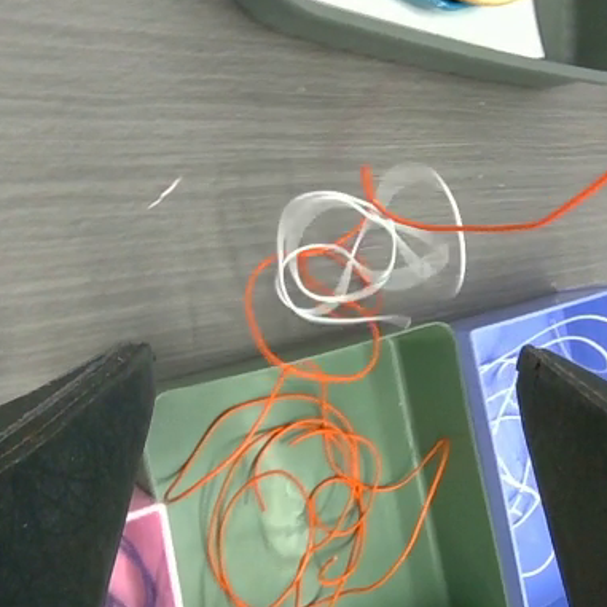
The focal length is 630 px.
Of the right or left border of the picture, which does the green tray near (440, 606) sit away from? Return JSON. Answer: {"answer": "left"}
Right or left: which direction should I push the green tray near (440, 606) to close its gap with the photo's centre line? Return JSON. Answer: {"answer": "left"}
